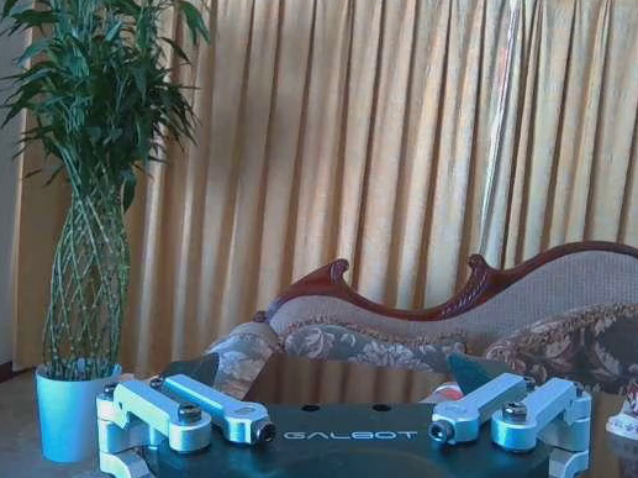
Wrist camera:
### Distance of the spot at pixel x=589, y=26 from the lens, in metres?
I'd say 2.5 meters.

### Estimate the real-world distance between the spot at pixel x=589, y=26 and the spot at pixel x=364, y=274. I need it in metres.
Close to 1.7 meters.

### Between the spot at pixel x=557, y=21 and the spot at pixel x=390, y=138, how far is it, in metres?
Just about 1.0 meters.

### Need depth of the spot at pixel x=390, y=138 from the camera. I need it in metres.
Somewhere near 2.5 meters.

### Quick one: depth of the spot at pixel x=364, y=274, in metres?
Estimated at 2.6 meters.

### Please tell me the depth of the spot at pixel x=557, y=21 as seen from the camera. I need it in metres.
The depth is 2.5 meters.

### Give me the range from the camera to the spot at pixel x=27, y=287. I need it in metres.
About 2.6 meters from the camera.

